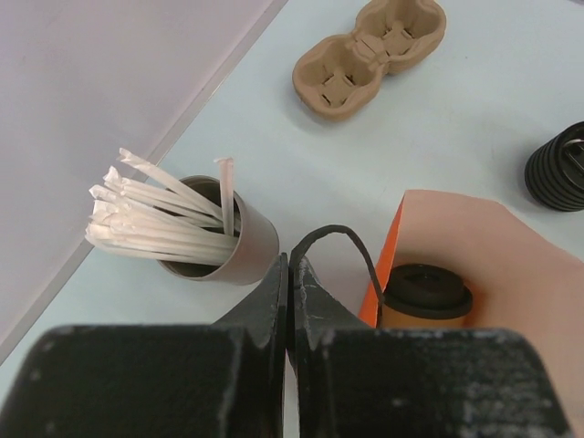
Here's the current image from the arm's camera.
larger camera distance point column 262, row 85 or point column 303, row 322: point column 262, row 85
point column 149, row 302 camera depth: 0.512 meters
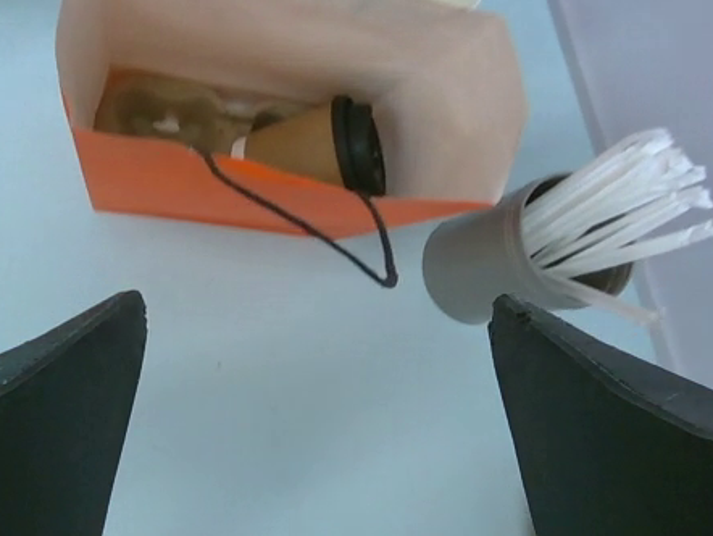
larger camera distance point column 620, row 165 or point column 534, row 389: point column 620, row 165
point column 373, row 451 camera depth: 0.557 meters
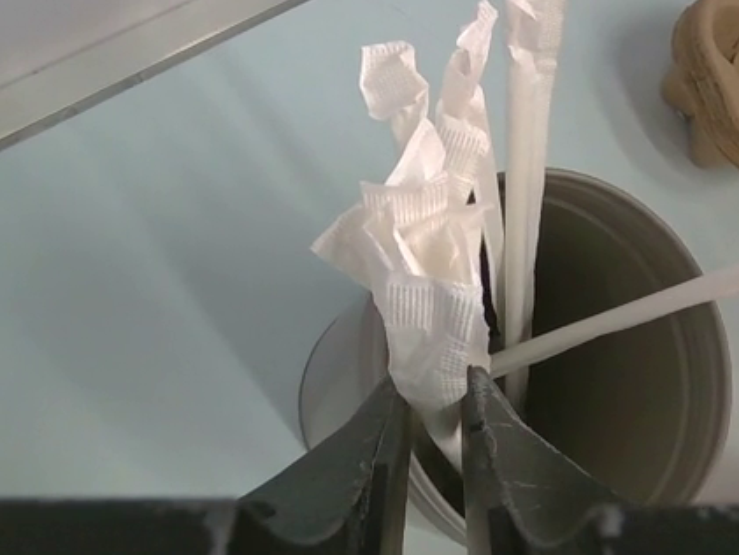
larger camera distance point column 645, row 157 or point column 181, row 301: point column 645, row 157
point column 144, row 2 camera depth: 0.342 meters
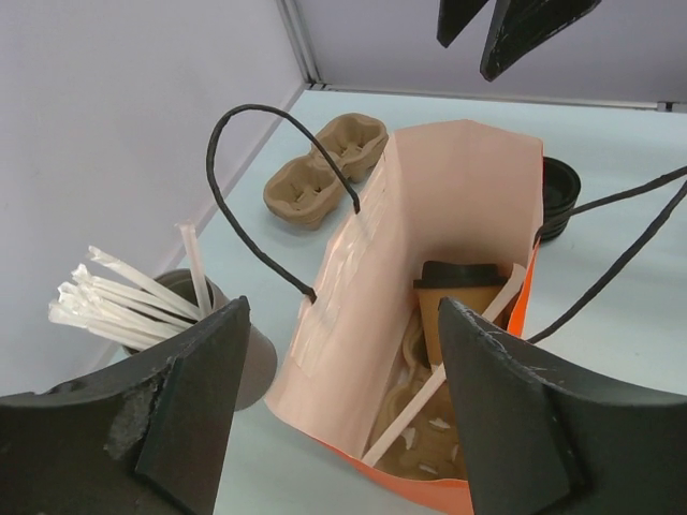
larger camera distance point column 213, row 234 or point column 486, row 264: point column 213, row 234
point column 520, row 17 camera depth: 0.278 meters
